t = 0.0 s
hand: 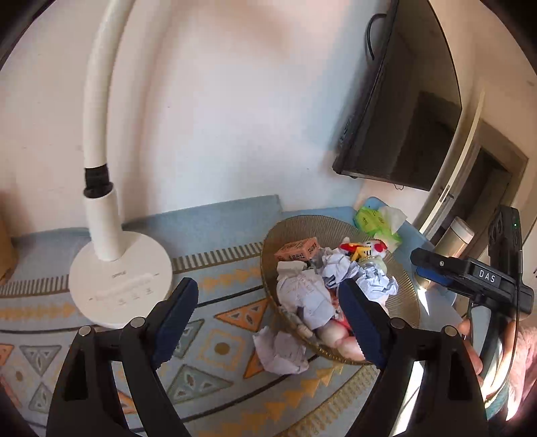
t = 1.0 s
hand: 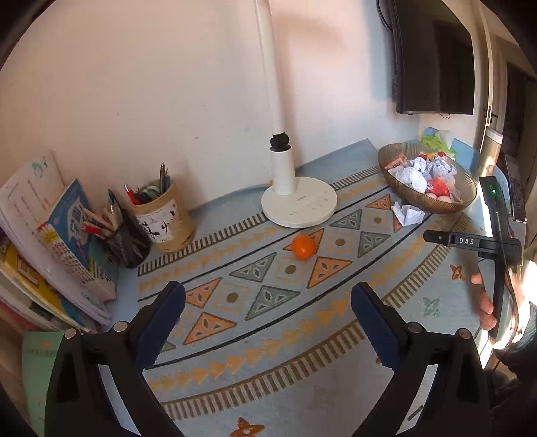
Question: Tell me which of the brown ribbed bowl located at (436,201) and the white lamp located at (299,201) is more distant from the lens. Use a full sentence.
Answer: Between the brown ribbed bowl located at (436,201) and the white lamp located at (299,201), the more distant from the lens is the white lamp.

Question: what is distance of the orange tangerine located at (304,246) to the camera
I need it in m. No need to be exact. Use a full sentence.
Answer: Seen from the camera, the orange tangerine located at (304,246) lies at a depth of 0.31 m.

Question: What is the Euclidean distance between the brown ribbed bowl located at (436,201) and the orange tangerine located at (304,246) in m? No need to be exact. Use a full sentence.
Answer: The distance from the brown ribbed bowl located at (436,201) to the orange tangerine located at (304,246) is 0.26 m.

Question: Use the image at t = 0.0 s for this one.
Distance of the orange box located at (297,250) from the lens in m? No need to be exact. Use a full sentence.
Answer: Seen from the camera, the orange box located at (297,250) lies at a depth of 0.28 m.

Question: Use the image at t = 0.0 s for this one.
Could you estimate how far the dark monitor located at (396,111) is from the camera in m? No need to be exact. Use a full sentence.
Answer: The image puts the dark monitor located at (396,111) at a depth of 0.30 m.

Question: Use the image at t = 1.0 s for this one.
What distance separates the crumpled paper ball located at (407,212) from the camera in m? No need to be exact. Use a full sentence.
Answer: The crumpled paper ball located at (407,212) is at a depth of 0.32 m.

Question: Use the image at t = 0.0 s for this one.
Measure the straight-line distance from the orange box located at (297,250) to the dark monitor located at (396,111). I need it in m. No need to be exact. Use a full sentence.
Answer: The dark monitor located at (396,111) lies at a distance from the orange box located at (297,250) of about 0.34 m.

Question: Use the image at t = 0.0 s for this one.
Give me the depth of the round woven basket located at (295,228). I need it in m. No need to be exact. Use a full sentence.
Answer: Relative to the camera, the round woven basket located at (295,228) sits at a depth of 0.34 m.

